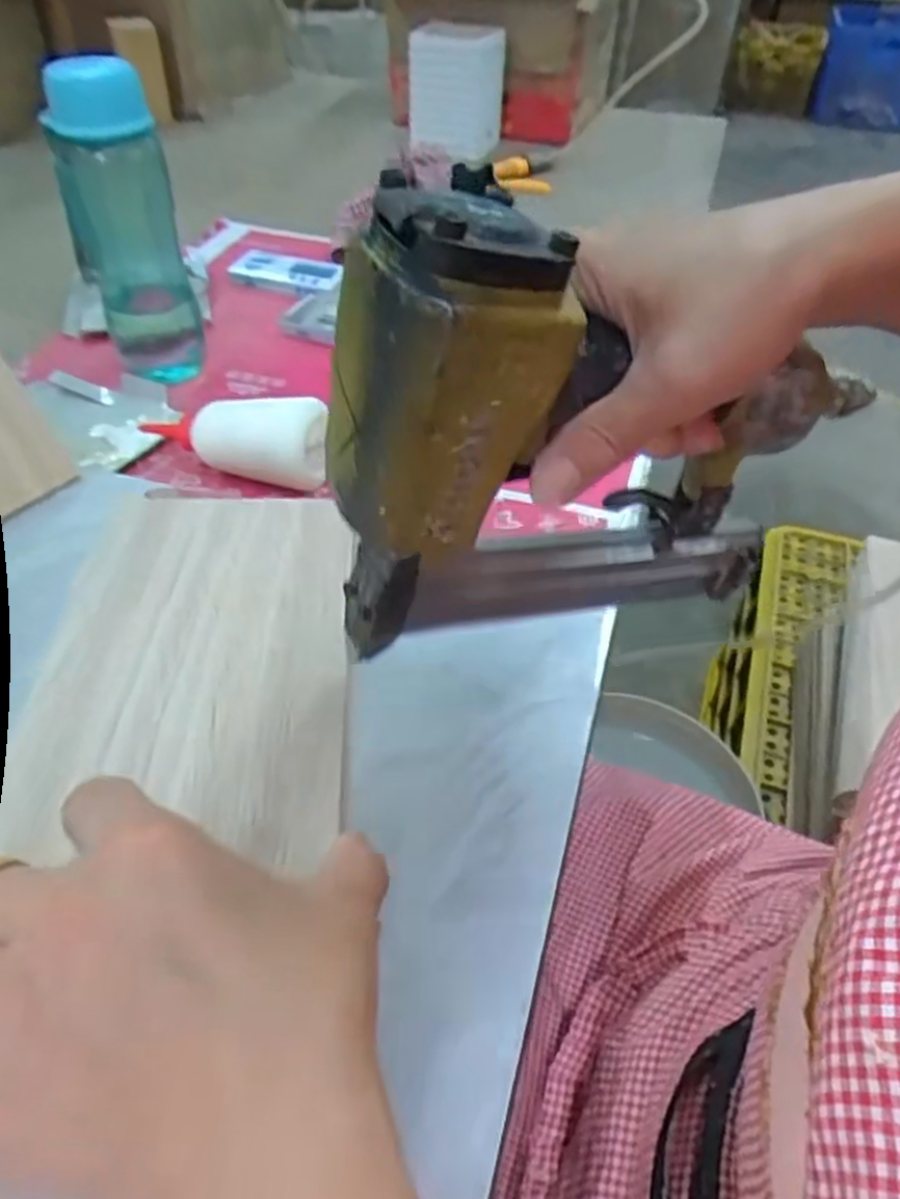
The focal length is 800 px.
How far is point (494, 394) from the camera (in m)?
0.266
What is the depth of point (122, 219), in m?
0.610
